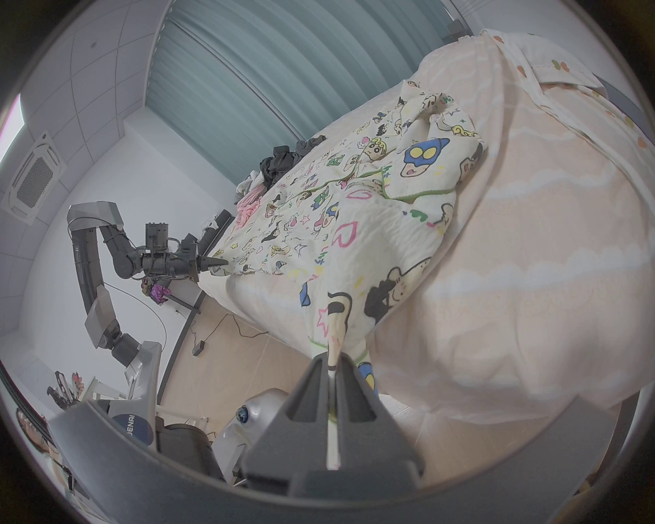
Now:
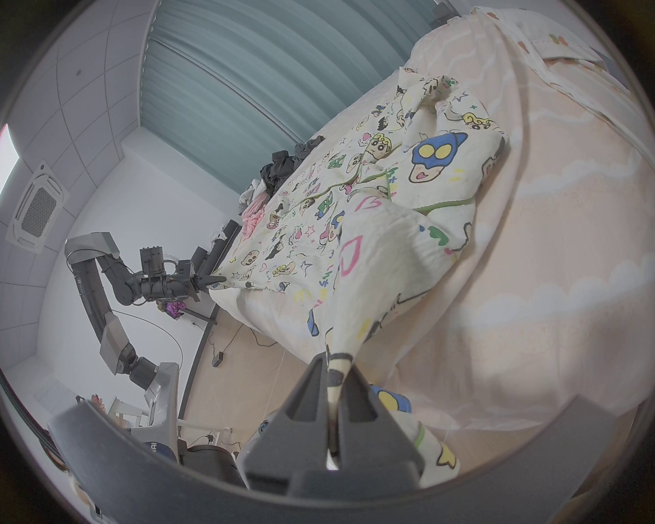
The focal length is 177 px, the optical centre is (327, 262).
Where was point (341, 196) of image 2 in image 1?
[337, 190]
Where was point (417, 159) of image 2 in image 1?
[408, 159]
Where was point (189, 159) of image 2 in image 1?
[189, 144]
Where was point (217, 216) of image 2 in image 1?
[211, 204]
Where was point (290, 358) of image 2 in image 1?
[273, 345]
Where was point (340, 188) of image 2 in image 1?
[337, 184]
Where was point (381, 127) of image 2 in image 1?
[379, 133]
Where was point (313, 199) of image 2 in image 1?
[310, 192]
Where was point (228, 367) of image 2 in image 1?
[208, 356]
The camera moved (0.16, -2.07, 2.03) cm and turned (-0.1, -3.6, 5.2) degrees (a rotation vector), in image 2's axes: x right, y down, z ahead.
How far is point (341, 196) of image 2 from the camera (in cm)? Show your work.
Match in image 1: (337, 190)
Lens distortion: small
With the camera's turn undone = (337, 190) rotated by (0.1, 3.6, -5.2) degrees = (342, 188)
Disparity in y = 188 - 196 = -8 px, too small to triangulate
Depth by eye ≈ 25.3 cm
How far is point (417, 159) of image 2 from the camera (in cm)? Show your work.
Match in image 1: (408, 159)
Lens distortion: too large to triangulate
Depth by eye ≈ 12.7 cm
